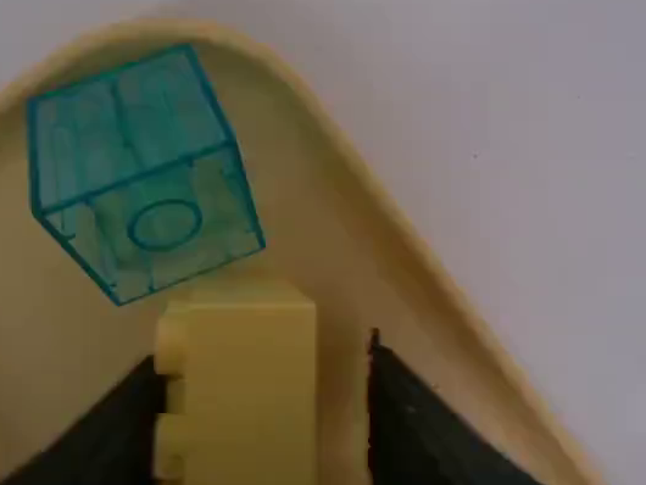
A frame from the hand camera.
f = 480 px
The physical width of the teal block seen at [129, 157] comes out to 3 centimetres.
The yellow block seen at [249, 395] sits 7 centimetres from the camera.
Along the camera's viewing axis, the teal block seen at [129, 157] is 8 centimetres out.
